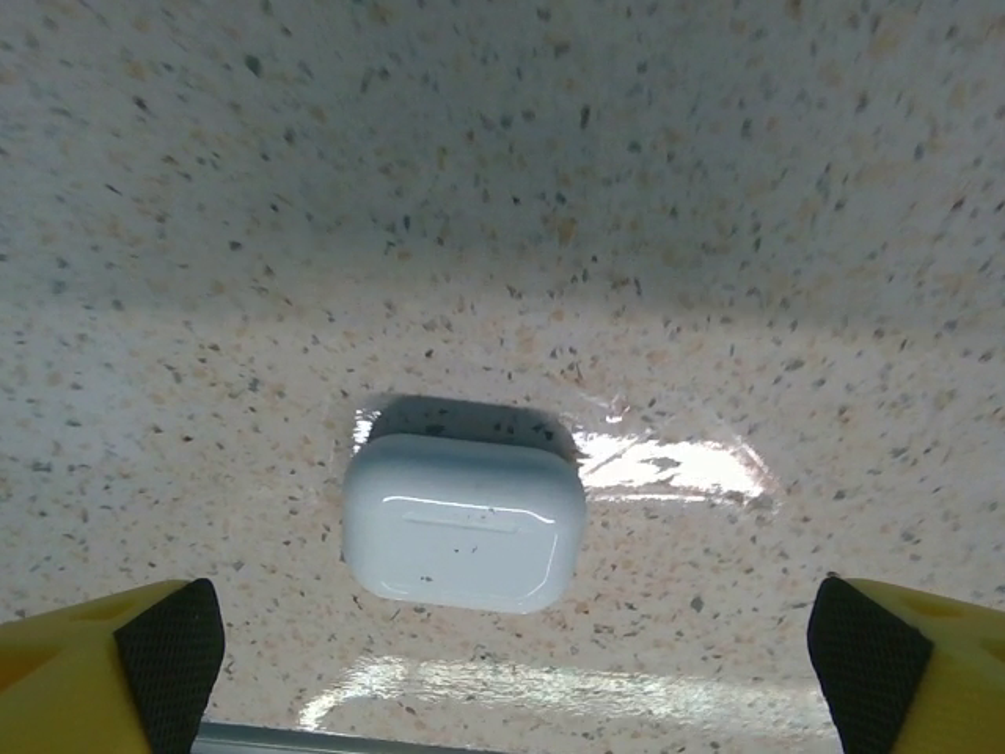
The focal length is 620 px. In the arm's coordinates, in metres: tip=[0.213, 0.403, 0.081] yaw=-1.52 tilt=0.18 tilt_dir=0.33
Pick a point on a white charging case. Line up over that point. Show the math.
White charging case: at (451, 522)
Spot straight below the gripper: (523, 463)
Offset right in the image ≈ -0.017 m
Offset up in the image ≈ -0.012 m
Image right, in the arm's axes = (cos(yaw), sin(yaw)) = (cos(-1.52), sin(-1.52)) = (0.051, -0.999)
Image up, in the arm's axes = (-sin(yaw), cos(yaw)) = (0.999, 0.051)
Move = offset right × image right + offset up × image up = -0.017 × (0.051, -0.999) + (-0.012) × (0.999, 0.051) = (-0.013, 0.016) m
New position = tip + move = (0.213, 0.403) + (-0.013, 0.016) = (0.200, 0.419) m
Length of the move = √((-0.013)² + 0.016²) = 0.021 m
Lined up before the move (within 0.02 m)? 0.021 ≥ 0.02, so no
